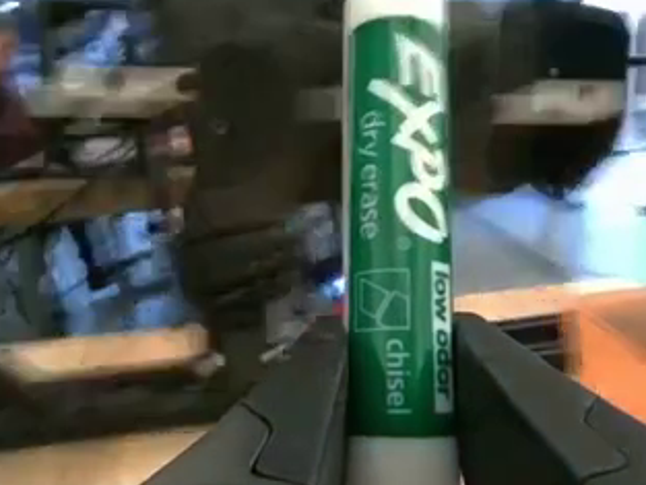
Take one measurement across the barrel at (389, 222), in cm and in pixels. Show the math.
Physical size ≈ 1.5 cm
Edges: (346, 223), (447, 222)
Size in the image = √((447 − 346)² + (223 − 222)²) = 101 px
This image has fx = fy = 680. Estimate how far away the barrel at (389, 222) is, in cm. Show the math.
Distance from the camera = focal length × physical size / size in the image = 680 × 1.5 / 101 = 10.1 cm
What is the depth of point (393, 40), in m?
0.106
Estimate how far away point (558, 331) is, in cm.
54.8
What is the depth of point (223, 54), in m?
0.183
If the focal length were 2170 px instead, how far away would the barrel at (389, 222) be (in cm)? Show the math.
Distance from the camera = focal length × physical size / size in the image = 2170 × 1.5 / 101 = 32.2 cm
